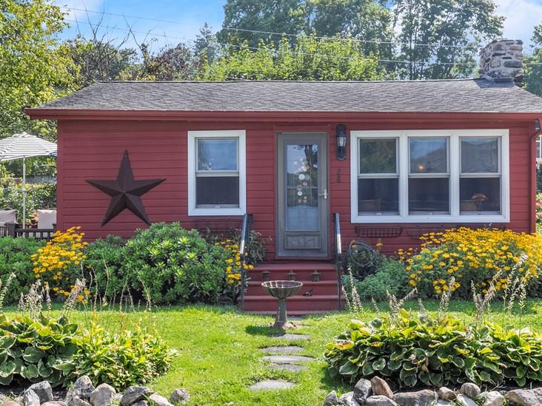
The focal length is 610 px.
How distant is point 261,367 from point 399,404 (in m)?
1.19

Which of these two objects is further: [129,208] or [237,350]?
[129,208]

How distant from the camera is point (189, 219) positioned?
9141 millimetres

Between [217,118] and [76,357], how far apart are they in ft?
16.4

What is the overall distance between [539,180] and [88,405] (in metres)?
27.5

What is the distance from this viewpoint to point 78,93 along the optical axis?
10042mm

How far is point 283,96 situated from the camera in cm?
1005

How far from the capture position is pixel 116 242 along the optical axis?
8.60m

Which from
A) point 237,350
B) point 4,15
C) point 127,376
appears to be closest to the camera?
point 127,376

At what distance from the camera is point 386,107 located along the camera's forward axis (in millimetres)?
9012

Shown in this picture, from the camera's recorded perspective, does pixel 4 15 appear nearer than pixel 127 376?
No

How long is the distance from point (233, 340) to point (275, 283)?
39.8 inches

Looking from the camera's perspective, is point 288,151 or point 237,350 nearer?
point 237,350

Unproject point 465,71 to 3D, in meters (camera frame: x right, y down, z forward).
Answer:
(11.53, -7.82, 35.88)

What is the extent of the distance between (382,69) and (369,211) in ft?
73.7

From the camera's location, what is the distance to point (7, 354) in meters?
4.41

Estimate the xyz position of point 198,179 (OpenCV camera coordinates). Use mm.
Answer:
(-1103, -360, 9193)

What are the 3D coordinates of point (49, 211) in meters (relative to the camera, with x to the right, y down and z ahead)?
(-4.92, 0.20, 13.49)

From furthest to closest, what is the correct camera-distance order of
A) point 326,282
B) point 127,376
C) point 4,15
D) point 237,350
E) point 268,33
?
point 268,33
point 4,15
point 326,282
point 237,350
point 127,376

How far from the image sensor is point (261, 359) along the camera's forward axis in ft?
16.6

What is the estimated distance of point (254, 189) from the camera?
9.10 metres

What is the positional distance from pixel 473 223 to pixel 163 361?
5900mm

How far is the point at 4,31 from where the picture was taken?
53.1 feet
